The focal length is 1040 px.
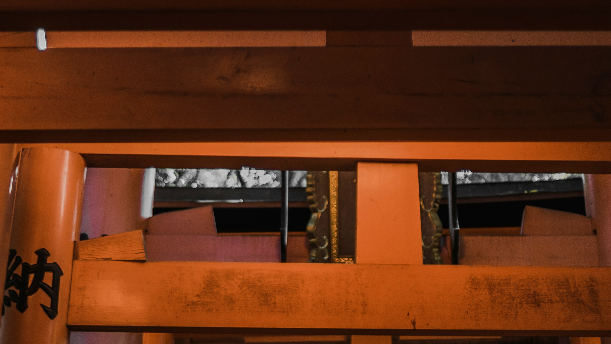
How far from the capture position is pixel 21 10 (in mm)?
2868

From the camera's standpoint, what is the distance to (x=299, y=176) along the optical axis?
53.6 ft

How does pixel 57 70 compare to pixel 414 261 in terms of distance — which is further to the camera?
pixel 414 261

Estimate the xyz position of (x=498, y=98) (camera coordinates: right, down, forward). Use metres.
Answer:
(0.68, -0.26, 3.73)

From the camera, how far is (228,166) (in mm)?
5333

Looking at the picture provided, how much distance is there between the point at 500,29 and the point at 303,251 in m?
9.70

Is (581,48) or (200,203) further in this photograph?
(200,203)

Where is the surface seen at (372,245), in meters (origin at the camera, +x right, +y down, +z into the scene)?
(0.36, 0.40, 5.59)

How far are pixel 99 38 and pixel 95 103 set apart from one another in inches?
77.4

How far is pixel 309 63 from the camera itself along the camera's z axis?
3.82 m

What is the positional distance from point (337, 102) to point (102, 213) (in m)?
6.52

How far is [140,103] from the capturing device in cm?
383

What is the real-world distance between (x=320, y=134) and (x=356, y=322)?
5.52 ft

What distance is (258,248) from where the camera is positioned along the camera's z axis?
1194 centimetres

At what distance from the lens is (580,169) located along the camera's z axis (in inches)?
214

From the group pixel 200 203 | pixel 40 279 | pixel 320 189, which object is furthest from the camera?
pixel 200 203

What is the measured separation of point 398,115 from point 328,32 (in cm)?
97

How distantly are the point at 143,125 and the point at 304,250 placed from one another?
28.9 ft

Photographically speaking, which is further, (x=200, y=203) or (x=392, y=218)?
(x=200, y=203)

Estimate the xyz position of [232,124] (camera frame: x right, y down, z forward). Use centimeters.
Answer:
(-26, -17, 377)

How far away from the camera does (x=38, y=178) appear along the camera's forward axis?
5533 millimetres

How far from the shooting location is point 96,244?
5568 millimetres

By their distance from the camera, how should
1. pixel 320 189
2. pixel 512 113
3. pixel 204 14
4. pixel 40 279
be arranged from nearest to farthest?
pixel 204 14, pixel 512 113, pixel 40 279, pixel 320 189
